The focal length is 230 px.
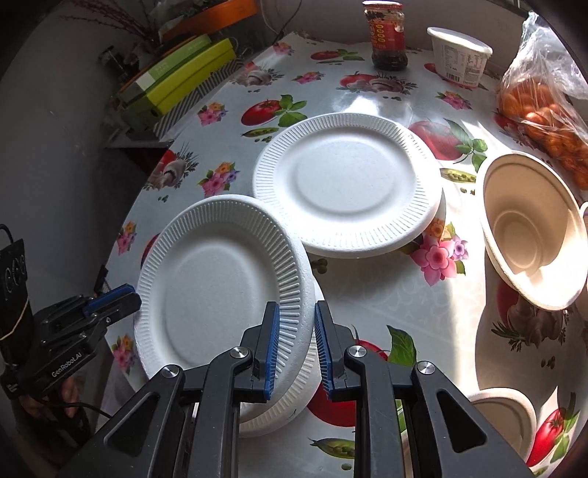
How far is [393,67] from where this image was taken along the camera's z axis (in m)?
0.267

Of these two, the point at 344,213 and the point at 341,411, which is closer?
the point at 341,411

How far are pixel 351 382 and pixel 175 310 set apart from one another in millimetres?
150

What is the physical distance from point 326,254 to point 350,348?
0.295 feet

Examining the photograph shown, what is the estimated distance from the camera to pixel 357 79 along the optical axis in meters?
0.276

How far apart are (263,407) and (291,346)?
43 millimetres

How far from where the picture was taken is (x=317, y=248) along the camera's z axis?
0.533 ft

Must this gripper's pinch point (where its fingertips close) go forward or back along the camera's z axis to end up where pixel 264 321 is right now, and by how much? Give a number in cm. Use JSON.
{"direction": "back", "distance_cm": 2.9}

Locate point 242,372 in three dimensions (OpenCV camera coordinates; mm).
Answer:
(-18, 44, 71)

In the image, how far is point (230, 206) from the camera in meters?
0.160

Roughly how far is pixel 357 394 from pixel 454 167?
0.223 meters

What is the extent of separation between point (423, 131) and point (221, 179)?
247 mm

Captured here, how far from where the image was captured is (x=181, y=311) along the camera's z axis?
0.524ft

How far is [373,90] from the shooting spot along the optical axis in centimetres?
25.3

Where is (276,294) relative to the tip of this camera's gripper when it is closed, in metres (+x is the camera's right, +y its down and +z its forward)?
(-0.012, -0.009, 0.008)

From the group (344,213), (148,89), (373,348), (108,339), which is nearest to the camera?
(373,348)

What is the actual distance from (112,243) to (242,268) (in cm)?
114.1

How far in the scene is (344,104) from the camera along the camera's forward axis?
0.253 meters

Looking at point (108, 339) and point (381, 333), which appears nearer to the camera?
point (381, 333)

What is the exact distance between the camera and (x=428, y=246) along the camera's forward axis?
0.157 m

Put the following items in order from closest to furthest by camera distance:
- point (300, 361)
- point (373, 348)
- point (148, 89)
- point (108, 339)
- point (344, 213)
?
point (300, 361)
point (373, 348)
point (344, 213)
point (108, 339)
point (148, 89)

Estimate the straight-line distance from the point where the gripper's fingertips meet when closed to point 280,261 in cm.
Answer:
3.2

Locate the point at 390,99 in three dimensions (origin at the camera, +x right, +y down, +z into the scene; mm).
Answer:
(131, -205, 237)

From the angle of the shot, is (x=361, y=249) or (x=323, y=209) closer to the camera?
(x=361, y=249)

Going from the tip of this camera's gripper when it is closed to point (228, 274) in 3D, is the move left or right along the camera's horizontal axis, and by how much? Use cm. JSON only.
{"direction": "left", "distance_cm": 4.8}

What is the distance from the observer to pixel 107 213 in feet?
2.684

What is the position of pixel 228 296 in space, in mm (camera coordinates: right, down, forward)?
(-45, 33, 151)
